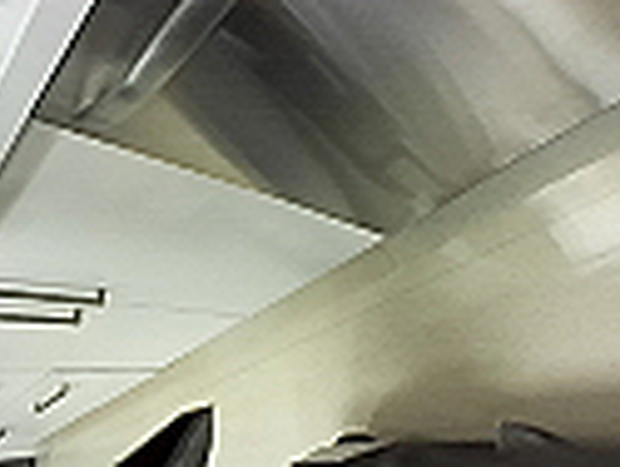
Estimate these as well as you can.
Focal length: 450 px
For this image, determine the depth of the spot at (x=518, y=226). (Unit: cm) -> 91.4 cm.
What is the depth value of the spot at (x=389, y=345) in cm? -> 104.3 cm.
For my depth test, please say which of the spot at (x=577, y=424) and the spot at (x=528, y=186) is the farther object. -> The spot at (x=528, y=186).
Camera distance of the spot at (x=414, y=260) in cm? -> 104.7 cm.
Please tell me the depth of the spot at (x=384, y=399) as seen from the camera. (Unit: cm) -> 102.4 cm.
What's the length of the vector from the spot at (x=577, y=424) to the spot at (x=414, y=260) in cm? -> 42.8 cm.
